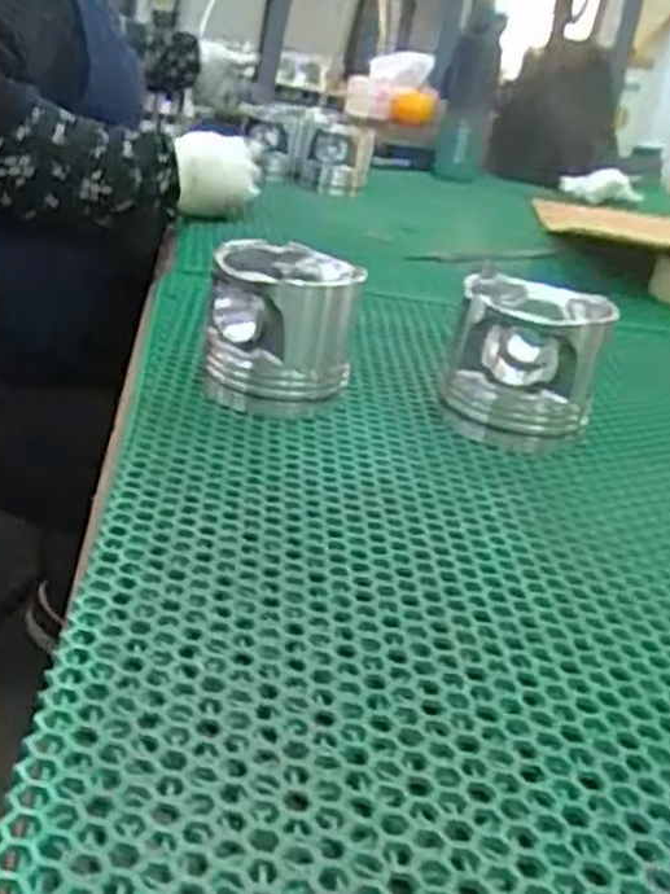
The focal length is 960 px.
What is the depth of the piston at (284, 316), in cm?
60.8
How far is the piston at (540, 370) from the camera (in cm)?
61.3
